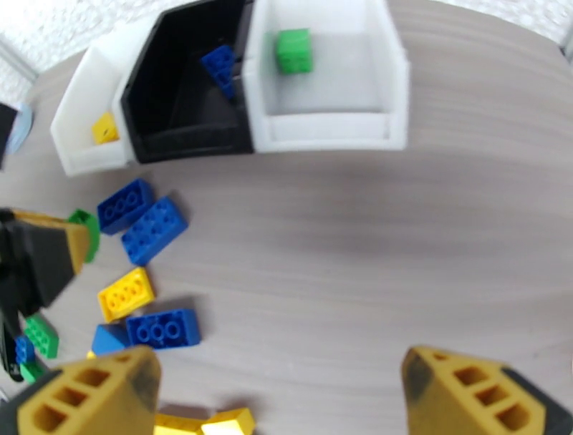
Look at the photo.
### Tell me if the fingertips are on the left or right side of the studded blue lego at pixel <124, 207> as seen in the image.
right

### Which way do you shift the gripper sideways to widen the gap between it and the blue brick at pixel <174, 328>?
right

### In the photo, does the yellow lego at pixel <129, 292> lie right or left of the green brick at pixel <293, 44>?
left

### On screen, must the studded blue lego at pixel <124, 207> move down or up to reach the yellow lego at pixel <129, 292>?
down

### In image coordinates, must the green brick at pixel <293, 44> move up or down to reach the blue brick at pixel <174, 328>?
down

